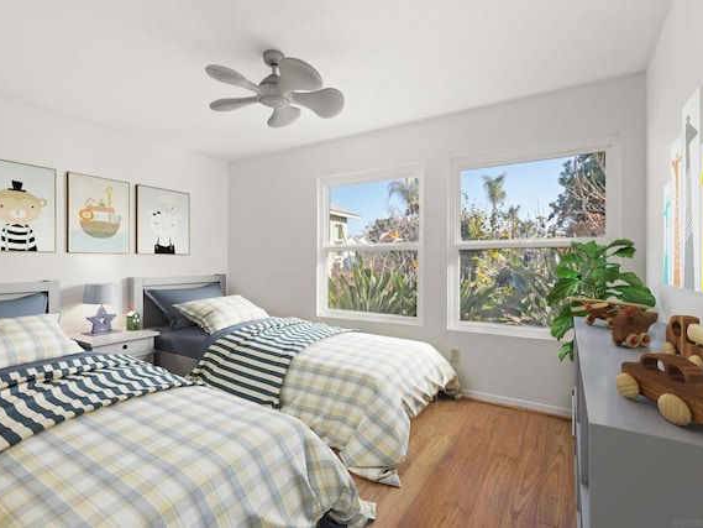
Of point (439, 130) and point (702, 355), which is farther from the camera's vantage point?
point (439, 130)

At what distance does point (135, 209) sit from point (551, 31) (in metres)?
3.62

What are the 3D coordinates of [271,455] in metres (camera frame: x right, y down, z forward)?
(-0.31, 0.73, 1.41)

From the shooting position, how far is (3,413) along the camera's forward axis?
59.4 inches

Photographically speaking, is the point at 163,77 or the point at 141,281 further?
the point at 141,281

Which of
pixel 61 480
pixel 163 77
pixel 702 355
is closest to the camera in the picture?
pixel 702 355

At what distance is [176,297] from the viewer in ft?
12.1

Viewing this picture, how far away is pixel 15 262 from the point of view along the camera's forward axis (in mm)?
2787

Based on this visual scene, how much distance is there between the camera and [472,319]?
3.25 m

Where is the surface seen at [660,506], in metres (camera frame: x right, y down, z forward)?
(0.52, 0.40, 0.64)

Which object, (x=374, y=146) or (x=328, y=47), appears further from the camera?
(x=374, y=146)

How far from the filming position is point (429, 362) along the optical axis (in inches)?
112

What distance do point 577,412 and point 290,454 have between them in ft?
4.51

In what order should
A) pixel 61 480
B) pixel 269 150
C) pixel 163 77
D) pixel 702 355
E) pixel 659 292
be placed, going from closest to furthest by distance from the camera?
pixel 702 355, pixel 61 480, pixel 659 292, pixel 163 77, pixel 269 150

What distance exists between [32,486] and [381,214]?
311 cm

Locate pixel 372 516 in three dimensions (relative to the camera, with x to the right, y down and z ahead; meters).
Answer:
(0.09, 1.15, 1.70)

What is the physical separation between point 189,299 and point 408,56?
296 centimetres

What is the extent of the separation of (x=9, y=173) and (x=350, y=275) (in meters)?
2.92

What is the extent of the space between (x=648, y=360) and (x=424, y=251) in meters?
2.51

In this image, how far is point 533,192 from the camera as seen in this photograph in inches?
119

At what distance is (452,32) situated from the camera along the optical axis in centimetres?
207

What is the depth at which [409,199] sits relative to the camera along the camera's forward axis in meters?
3.54

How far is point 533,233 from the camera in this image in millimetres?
3011
